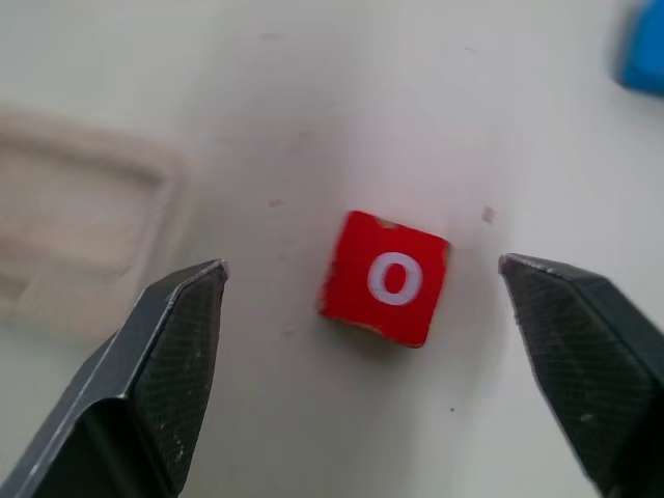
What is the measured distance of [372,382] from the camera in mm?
117

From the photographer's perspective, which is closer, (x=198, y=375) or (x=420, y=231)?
(x=198, y=375)

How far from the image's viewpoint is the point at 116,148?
0.126m

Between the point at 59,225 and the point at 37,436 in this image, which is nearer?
the point at 37,436

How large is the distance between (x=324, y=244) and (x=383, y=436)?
58 millimetres

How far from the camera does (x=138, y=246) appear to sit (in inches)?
4.75

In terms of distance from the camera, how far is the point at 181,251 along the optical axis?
0.397 feet

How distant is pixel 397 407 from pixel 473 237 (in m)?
0.055

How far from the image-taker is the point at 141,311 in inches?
2.71

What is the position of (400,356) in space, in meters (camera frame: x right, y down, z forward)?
(0.021, 0.031, 0.119)

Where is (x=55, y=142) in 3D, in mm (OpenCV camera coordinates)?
(-85, -33, 127)

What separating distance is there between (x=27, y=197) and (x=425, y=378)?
0.432 feet

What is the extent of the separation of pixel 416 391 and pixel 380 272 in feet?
0.120

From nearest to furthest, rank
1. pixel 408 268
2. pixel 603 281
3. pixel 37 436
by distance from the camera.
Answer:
pixel 37 436
pixel 603 281
pixel 408 268

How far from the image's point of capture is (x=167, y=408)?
0.211ft

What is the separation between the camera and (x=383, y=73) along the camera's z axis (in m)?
0.139

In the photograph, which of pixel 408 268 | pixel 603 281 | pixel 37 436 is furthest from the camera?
pixel 408 268

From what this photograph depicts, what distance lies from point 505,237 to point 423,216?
0.025 m

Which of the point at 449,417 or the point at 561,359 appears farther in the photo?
the point at 449,417

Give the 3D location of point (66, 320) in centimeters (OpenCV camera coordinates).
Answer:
(-7.6, 2.1, 11.8)

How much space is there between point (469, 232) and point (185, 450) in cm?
9.6

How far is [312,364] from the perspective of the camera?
0.385 feet

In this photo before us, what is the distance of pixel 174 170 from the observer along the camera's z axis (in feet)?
0.414
